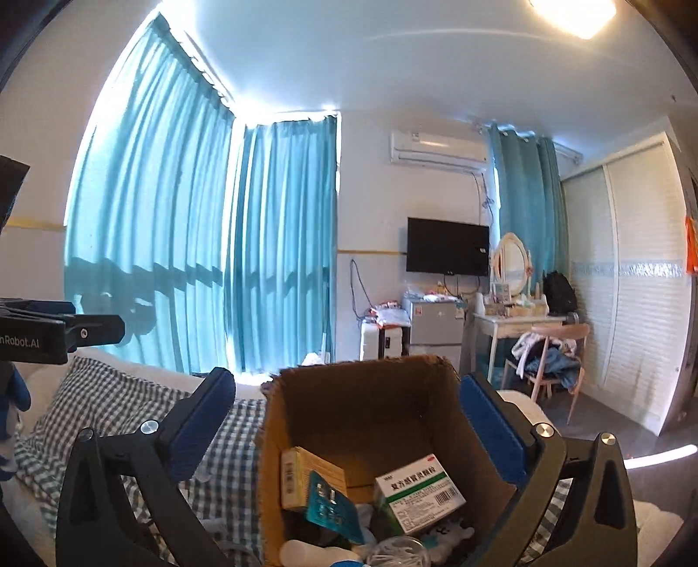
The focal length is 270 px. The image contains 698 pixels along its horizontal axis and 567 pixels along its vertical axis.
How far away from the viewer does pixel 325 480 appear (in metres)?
0.259

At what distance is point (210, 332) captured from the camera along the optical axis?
1.968m

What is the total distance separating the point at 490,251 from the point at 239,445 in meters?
2.314

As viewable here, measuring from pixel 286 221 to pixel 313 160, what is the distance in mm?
616

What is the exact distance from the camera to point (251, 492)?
0.954ft

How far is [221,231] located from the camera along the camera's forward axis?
2079 mm

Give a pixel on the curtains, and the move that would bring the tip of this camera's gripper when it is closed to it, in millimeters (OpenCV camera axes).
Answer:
(196, 244), offset (-1104, -384, 1600)

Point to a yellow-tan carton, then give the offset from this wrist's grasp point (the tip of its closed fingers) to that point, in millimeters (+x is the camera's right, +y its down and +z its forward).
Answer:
(306, 478), offset (-48, 168, 115)

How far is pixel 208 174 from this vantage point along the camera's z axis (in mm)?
1757

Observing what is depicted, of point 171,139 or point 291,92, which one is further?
point 291,92

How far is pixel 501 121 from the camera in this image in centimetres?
194.1

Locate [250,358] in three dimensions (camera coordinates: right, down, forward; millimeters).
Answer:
(-902, 605, 2322)

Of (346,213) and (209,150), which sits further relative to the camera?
(346,213)

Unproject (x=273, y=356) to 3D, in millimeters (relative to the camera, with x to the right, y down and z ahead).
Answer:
(-675, 577, 2325)

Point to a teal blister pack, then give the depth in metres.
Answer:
(332, 506), 0.228 metres

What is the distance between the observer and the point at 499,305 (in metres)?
1.938

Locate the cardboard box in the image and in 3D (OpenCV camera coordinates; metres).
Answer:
(371, 406), at (0.034, 0.168, 0.373)

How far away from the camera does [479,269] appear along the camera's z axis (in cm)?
210.2

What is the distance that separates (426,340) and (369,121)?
1.965 metres

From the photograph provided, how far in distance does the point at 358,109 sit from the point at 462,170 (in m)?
1.120
